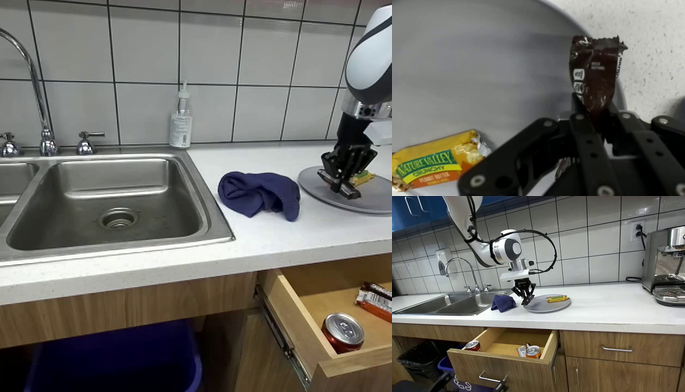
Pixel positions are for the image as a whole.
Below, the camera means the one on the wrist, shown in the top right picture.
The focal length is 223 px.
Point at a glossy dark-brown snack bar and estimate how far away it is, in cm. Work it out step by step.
Location: (597, 71)
Edges: (569, 72), (615, 85)
Size in the image = √((615 − 569)² + (85 − 72)²) = 48 px
Actual size ≈ 2.8 cm
Distance = focal length × actual size ÷ size in the image = 223 × 2.8 ÷ 48 = 13.0 cm
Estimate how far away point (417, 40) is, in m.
0.188
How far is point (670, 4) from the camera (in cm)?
17.2
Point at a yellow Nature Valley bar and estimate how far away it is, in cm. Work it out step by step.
Location: (432, 162)
Edges: (426, 142), (437, 184)
Size in the image = √((437 − 426)² + (184 − 142)²) = 43 px
Actual size ≈ 4.3 cm
Distance = focal length × actual size ÷ size in the image = 223 × 4.3 ÷ 43 = 22.3 cm
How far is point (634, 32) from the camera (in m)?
0.182
